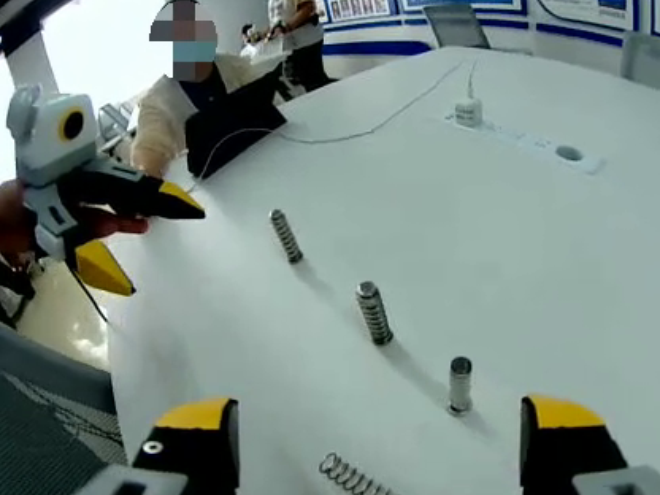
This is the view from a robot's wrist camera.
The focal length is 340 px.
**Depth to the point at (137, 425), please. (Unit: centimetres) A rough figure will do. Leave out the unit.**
23

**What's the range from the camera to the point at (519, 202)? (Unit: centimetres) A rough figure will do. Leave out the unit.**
30

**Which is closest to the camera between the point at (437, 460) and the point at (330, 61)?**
point at (437, 460)

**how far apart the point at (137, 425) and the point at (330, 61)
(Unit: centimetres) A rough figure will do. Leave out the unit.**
410

